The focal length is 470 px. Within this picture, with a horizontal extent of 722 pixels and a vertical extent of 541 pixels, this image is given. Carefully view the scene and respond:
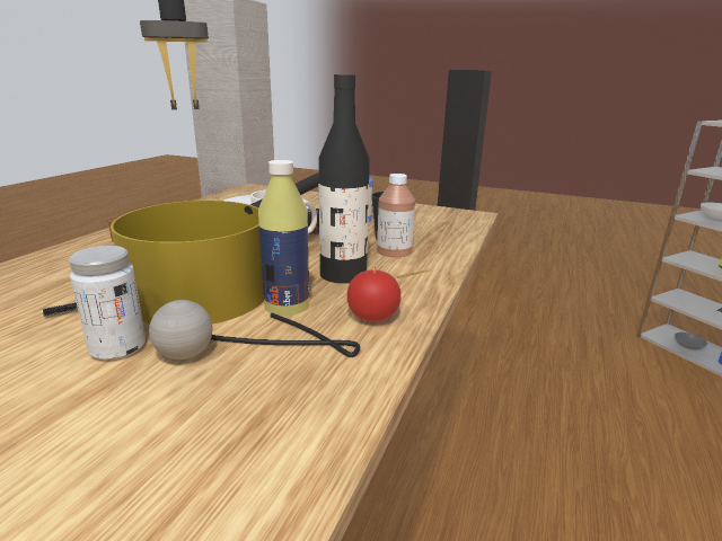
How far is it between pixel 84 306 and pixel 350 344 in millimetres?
292

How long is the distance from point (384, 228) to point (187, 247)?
0.371m

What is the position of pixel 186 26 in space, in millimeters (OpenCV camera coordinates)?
(-297, -416, 806)

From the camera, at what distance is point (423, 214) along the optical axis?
110.8 cm

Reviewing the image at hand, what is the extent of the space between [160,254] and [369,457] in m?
0.341

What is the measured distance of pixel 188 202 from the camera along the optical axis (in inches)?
28.79

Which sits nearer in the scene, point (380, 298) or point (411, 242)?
point (380, 298)

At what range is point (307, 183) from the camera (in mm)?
790

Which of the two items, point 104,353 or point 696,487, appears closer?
point 104,353

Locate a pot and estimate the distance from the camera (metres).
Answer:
(199, 264), 0.574 metres

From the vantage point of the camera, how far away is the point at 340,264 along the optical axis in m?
0.725

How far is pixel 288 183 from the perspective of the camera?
0.588 m

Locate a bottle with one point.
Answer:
[343,191]

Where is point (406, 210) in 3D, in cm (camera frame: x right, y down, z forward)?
(7.9, -10.4, 81.7)

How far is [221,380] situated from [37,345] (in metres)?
0.241

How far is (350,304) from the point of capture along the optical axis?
0.609 m

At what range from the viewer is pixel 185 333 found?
502 millimetres

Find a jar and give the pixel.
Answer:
[107, 301]

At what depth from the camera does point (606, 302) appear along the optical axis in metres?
2.504

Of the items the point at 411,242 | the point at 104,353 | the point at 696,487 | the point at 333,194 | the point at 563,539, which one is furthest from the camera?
the point at 696,487
